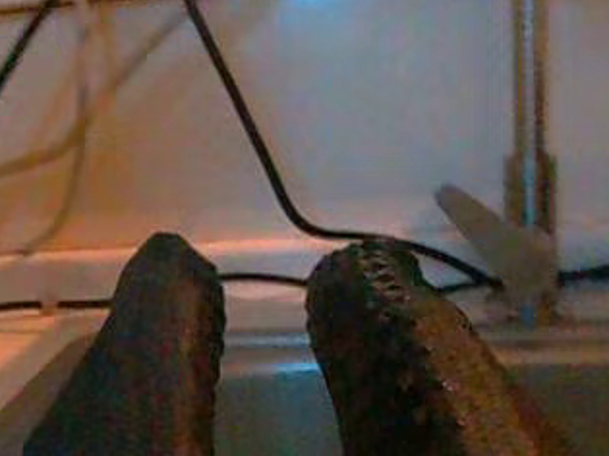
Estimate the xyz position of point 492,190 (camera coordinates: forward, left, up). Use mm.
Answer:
(476, -109, 22)

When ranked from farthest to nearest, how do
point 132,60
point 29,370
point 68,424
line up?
1. point 132,60
2. point 29,370
3. point 68,424

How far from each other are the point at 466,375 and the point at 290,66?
0.416 m

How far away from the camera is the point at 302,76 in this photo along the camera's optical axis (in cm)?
47.3

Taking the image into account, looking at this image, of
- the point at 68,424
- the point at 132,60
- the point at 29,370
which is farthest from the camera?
the point at 132,60

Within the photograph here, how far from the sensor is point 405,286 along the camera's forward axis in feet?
0.290

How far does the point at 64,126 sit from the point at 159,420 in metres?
0.454

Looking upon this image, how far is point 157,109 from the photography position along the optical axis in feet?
1.592

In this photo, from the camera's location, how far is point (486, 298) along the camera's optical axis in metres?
0.467

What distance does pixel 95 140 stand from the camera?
1.617 ft

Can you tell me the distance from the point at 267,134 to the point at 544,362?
20.3cm

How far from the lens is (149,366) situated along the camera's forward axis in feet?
0.230

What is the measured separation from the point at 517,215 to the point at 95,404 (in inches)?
15.62

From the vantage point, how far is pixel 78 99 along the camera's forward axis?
0.482 m

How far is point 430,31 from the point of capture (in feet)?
1.518

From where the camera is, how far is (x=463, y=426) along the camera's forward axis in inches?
2.59

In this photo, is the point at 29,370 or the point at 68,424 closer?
the point at 68,424

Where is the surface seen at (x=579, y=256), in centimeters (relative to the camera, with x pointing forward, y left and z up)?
(48.6, -16.1, -1.7)

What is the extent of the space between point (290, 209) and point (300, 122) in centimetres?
8.1

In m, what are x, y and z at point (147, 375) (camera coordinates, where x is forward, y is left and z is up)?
(0.069, 0.014, -0.013)

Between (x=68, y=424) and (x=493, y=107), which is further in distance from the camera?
(x=493, y=107)

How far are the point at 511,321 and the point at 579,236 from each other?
8.3 centimetres

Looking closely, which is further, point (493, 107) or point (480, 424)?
point (493, 107)
